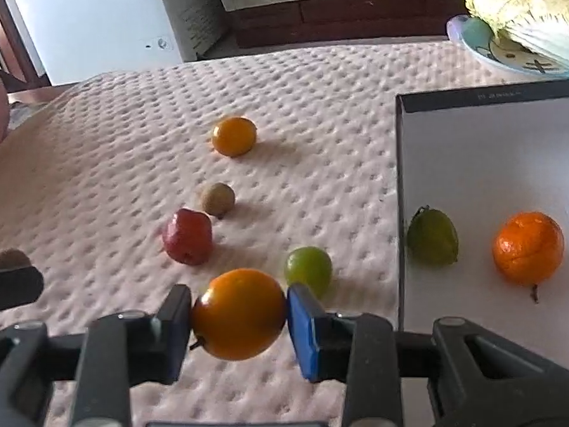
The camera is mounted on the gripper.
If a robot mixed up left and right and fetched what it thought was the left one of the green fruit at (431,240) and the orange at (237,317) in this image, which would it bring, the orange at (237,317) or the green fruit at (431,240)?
The green fruit
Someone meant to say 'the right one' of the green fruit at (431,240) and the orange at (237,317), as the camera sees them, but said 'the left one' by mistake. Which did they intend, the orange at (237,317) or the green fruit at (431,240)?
The green fruit
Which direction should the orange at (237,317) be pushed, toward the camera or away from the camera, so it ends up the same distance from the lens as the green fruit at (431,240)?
Away from the camera
